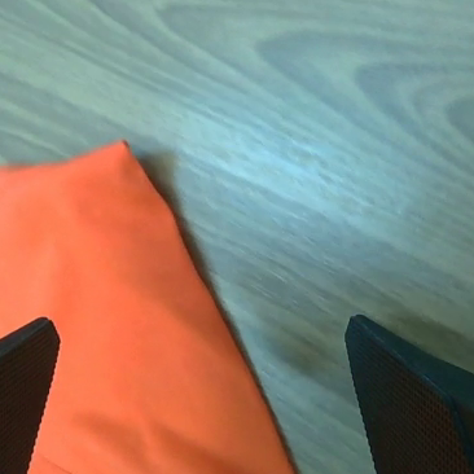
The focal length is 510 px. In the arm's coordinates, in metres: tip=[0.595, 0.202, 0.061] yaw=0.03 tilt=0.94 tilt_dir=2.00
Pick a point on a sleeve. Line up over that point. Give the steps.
Sleeve: pixel (100, 390)
Where the gripper would land: (252, 313)
Offset right in the picture ≈ -0.065 m
Offset up in the picture ≈ -0.033 m
Picture right, in the arm's axes = (cos(yaw), sin(yaw)) = (cos(0.03), sin(0.03)) = (1.000, 0.030)
Picture up, in the arm's axes = (-sin(yaw), cos(yaw)) = (-0.030, 1.000)
Move = offset right × picture right + offset up × picture up = -0.065 × (1.000, 0.030) + (-0.033) × (-0.030, 1.000) = (-0.064, -0.035) m
Goal = tip + move = (0.595, 0.202) + (-0.064, -0.035) = (0.531, 0.167) m
Distance to move = √((-0.064)² + (-0.035)²) = 0.073 m
Lined up before moving (within 0.02 m)? 0.073 ≥ 0.02, so no
